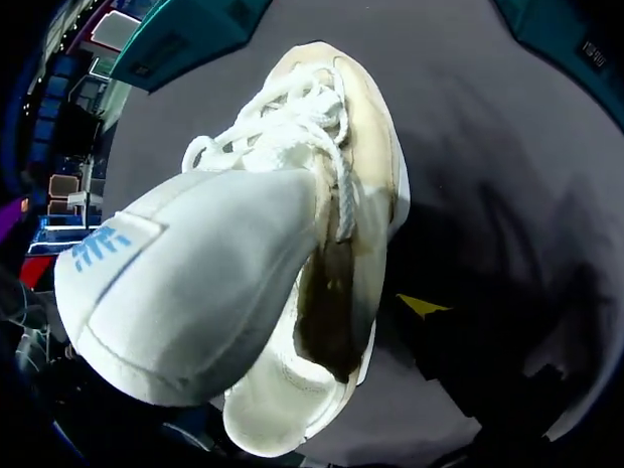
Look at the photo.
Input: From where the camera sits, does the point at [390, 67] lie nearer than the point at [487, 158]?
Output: no
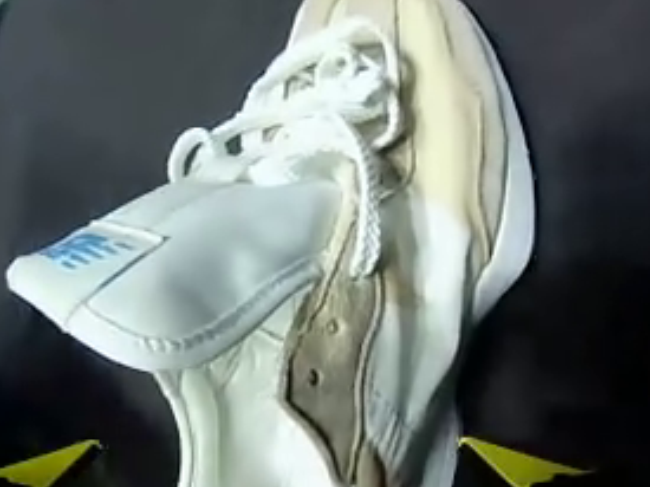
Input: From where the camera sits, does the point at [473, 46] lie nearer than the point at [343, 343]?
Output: no
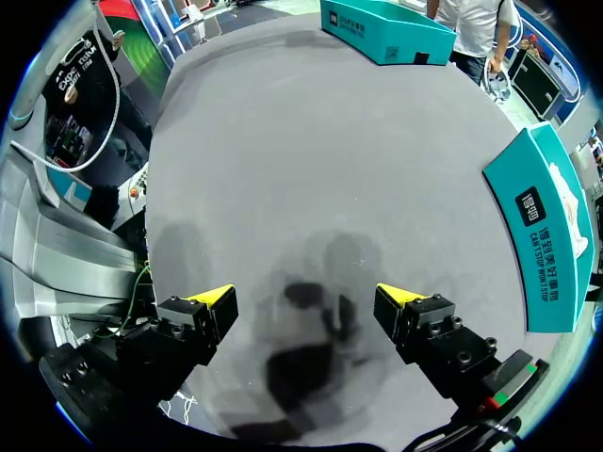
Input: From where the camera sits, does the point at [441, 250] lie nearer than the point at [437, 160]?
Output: yes
